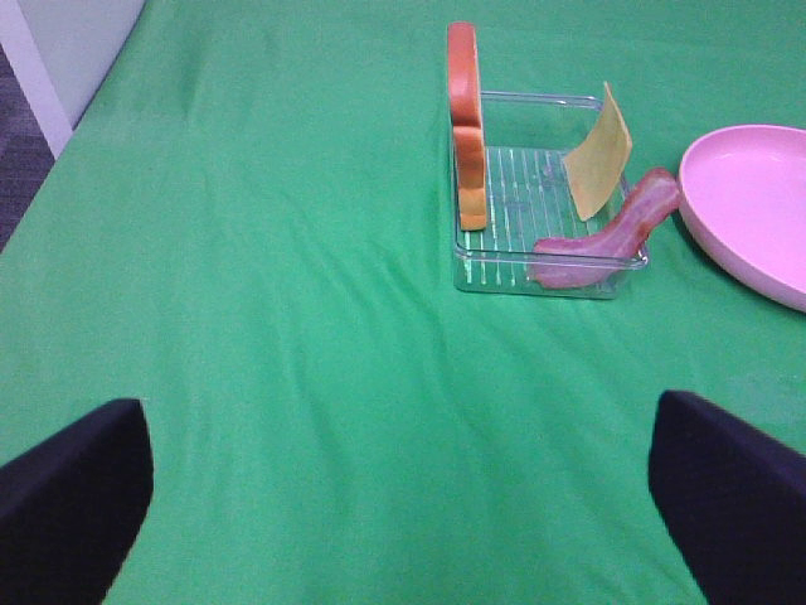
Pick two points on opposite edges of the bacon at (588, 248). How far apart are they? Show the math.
Physical span ≈ 11.2 cm
Edges: (537, 281), (680, 191)
Span in pixels = sqrt((680 - 537)^2 + (281 - 191)^2) = 169 px
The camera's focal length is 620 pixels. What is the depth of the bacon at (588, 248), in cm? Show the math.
Depth = focal length * physical span / span in pixels = 620 * 11.2 / 169 = 41.1 cm
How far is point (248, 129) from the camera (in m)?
0.575
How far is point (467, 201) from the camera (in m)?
0.477
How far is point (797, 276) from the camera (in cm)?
47.9
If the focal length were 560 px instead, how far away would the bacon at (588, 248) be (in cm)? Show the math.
Depth = focal length * physical span / span in pixels = 560 * 11.2 / 169 = 37.1 cm
